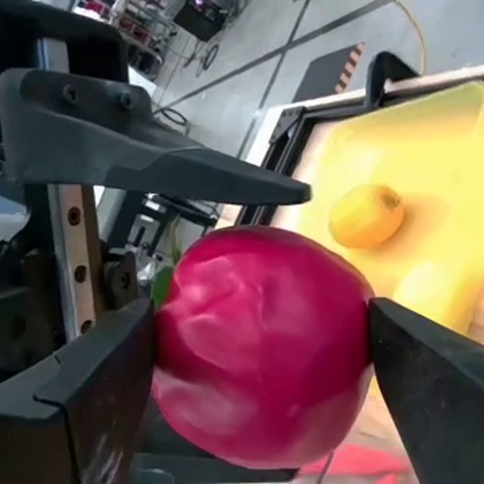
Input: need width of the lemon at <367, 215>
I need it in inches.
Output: About 3.0 in
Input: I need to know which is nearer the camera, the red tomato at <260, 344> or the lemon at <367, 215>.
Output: The red tomato
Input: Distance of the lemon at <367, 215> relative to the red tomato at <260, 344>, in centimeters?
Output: About 35.7 cm
